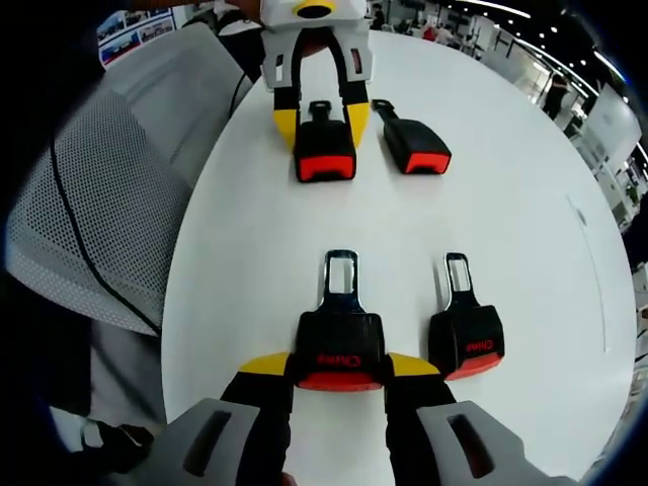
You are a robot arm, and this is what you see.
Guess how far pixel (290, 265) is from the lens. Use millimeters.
153
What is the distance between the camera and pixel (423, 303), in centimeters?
14.1
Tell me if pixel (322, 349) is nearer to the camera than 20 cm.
Yes.
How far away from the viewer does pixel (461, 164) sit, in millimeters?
203
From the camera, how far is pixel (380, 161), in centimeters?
19.8
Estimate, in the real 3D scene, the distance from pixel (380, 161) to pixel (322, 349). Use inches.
7.0
